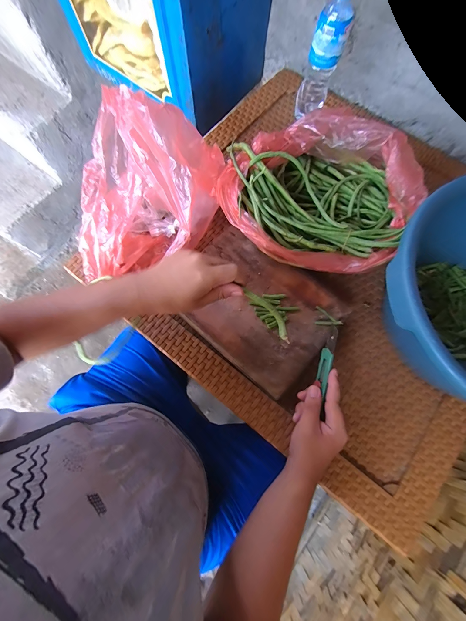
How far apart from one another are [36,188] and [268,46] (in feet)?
3.430

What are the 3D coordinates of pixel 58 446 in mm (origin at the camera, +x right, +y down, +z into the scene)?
(-169, 131, 248)

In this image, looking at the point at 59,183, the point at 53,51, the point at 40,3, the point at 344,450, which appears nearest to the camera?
the point at 344,450

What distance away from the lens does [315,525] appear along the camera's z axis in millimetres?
900

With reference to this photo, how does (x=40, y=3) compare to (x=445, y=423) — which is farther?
(x=40, y=3)

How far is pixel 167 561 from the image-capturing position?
0.822 feet

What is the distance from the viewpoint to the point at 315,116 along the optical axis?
1.449 ft

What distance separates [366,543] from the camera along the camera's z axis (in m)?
0.681

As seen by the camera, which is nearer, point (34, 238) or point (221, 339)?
point (221, 339)

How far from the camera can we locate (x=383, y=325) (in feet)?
1.680

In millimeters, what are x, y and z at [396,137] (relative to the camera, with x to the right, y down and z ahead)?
(256, -270, 401)

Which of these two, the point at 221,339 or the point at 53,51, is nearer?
the point at 221,339

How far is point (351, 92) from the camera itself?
0.686 m

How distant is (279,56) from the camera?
2.406 ft

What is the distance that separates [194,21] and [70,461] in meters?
0.771

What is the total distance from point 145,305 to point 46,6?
105.4 cm

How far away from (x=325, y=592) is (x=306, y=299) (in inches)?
33.43

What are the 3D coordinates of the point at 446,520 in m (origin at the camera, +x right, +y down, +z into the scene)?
(0.436, 0.429, 0.524)

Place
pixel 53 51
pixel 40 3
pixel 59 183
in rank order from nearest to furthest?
1. pixel 40 3
2. pixel 53 51
3. pixel 59 183

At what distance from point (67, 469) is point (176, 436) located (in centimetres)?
22.7

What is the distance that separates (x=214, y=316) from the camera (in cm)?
47.6

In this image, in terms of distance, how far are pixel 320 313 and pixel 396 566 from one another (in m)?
0.570

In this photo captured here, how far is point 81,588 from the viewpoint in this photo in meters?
0.186
